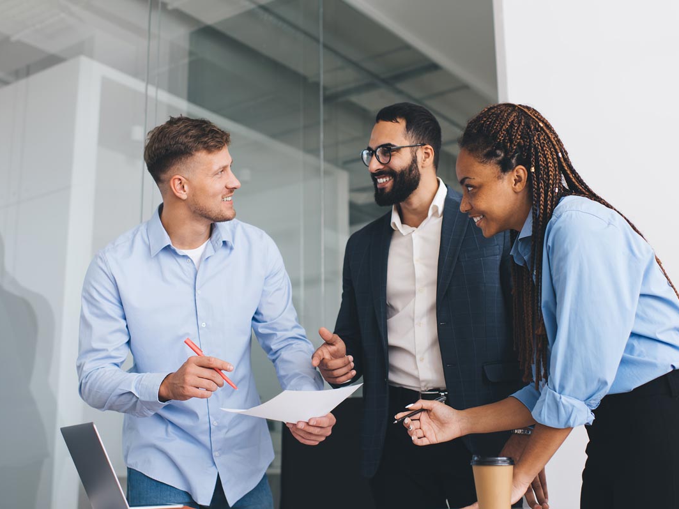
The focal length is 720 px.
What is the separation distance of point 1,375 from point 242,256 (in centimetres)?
121

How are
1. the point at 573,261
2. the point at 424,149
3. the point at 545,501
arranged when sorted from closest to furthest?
the point at 573,261 < the point at 545,501 < the point at 424,149

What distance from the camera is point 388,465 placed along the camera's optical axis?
7.23 ft

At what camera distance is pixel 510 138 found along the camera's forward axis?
5.11 feet

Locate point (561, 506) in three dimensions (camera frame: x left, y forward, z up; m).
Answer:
(-0.84, 2.74, -0.96)

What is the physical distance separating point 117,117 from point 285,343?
1.59 m

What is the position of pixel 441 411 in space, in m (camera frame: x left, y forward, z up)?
(-0.20, 1.42, -0.31)

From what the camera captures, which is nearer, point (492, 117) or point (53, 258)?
point (492, 117)

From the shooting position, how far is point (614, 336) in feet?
4.17

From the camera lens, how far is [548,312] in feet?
4.63

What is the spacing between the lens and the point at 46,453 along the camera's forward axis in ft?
9.30

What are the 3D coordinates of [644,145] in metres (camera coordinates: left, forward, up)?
(-1.15, 2.71, 0.41)

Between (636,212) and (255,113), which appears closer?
(636,212)

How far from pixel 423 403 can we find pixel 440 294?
78cm

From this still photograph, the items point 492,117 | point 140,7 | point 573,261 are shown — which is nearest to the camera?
point 573,261

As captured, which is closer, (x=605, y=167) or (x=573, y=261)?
(x=573, y=261)

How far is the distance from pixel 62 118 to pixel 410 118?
59.6 inches

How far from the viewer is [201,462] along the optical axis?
1.96m

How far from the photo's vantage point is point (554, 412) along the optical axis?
128cm

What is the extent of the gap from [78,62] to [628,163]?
7.57 ft

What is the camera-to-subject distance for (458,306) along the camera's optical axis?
7.09ft

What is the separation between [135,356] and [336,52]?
3273 mm

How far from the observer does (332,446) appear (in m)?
3.69
